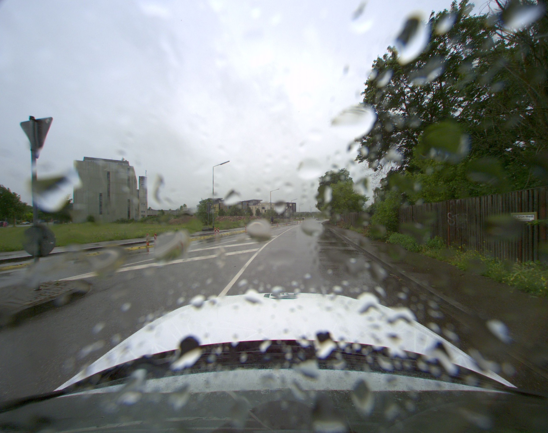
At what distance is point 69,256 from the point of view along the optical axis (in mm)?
8501

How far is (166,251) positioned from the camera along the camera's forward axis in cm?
1209

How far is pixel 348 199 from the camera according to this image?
36.5 meters

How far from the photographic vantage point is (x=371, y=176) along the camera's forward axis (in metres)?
23.7

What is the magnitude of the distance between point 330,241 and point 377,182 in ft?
54.3

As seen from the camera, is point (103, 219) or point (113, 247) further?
point (103, 219)

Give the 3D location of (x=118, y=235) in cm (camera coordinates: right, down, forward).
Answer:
(-1200, 148, 1542)

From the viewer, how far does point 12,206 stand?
48274mm

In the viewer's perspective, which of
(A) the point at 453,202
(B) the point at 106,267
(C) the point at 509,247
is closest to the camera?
(C) the point at 509,247

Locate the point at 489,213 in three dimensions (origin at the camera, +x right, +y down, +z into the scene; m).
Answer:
(5.97, -0.06, 5.80)

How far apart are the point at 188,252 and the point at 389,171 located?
90.8 ft

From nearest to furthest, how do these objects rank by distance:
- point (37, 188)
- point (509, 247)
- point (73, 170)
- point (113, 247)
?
1. point (37, 188)
2. point (509, 247)
3. point (113, 247)
4. point (73, 170)

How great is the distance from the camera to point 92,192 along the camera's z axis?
3052 inches

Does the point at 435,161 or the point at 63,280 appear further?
the point at 435,161

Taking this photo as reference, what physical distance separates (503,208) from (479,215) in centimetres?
83

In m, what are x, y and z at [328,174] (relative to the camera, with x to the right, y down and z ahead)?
(12.11, -9.77, 49.23)

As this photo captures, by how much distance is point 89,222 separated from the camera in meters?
73.1

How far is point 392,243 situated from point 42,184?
1264cm

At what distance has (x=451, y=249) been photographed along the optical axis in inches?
279

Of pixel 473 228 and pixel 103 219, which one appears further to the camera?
pixel 103 219

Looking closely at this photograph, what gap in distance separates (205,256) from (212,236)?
11162 mm

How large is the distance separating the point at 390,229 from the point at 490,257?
6.94 metres

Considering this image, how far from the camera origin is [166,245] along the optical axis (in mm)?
12351
